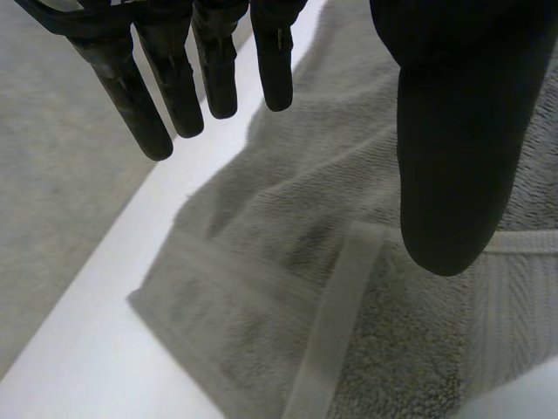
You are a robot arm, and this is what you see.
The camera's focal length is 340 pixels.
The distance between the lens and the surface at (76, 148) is 54 centimetres.
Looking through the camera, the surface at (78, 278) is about 55 centimetres away.
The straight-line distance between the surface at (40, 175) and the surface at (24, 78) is 14 centimetres.
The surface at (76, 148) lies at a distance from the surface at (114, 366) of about 34 centimetres.
